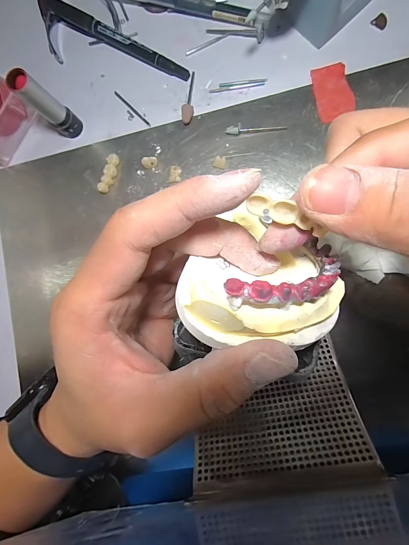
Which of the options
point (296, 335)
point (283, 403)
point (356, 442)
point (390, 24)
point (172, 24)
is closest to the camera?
point (296, 335)

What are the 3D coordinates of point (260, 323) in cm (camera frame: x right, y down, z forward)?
(2.0, 1.8, 9.9)

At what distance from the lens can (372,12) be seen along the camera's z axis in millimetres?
197

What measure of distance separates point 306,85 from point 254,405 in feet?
0.77

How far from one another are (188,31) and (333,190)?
0.770ft

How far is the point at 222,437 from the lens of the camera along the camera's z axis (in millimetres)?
171

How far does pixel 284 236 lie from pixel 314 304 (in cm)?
3.1

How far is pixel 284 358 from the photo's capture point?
89mm

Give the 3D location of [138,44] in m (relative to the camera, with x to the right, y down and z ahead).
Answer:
(-0.053, -0.184, 0.215)

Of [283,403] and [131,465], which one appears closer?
[283,403]

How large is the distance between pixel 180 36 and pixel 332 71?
0.13m

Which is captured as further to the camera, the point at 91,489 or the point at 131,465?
the point at 131,465

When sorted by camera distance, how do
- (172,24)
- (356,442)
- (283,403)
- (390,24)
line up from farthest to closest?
(172,24), (390,24), (283,403), (356,442)

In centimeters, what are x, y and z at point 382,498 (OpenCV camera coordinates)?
(8.6, 10.9, 13.5)

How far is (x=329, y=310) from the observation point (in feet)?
0.36

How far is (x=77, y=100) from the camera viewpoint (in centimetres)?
23.5

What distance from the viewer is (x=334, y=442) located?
0.502ft

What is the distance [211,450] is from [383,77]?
285mm

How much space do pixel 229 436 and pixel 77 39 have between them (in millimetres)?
337

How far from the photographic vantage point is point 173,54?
22.2 cm

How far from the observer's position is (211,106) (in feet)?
0.71

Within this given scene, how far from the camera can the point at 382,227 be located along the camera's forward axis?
3.01 inches

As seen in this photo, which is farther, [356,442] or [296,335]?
[356,442]
